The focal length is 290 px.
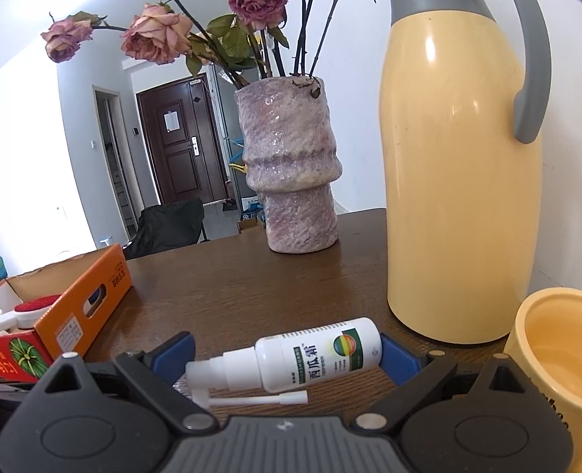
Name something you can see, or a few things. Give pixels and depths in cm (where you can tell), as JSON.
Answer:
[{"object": "jug", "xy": [459, 177], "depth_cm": 16.5}, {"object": "vase", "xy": [289, 169], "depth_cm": 35.8}, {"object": "box", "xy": [83, 296], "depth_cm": 27.4}, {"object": "yellow mug", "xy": [558, 360]}, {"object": "small white spray bottle", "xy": [317, 360], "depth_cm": 11.6}]

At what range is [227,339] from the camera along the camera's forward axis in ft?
0.850

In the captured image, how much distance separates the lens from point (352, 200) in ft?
3.356

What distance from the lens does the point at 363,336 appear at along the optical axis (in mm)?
123

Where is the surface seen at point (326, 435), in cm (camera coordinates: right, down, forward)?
(0.7, 3.9, 4.8)

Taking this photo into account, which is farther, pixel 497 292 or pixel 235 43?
pixel 235 43

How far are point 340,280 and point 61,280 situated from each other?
460mm

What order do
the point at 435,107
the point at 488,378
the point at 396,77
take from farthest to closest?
the point at 396,77 > the point at 435,107 > the point at 488,378

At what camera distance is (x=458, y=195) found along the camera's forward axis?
0.554 feet

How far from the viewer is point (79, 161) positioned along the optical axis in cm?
228.7

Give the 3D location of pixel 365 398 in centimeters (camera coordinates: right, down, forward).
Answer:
(5.1, 10.8, 17.2)

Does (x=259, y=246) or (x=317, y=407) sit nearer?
(x=317, y=407)

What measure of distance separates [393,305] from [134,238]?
170.5cm

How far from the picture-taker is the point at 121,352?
25.4cm

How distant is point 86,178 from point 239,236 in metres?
2.788

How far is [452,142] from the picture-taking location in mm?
160

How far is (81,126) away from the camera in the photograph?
2351 mm

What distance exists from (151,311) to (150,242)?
4.874 feet
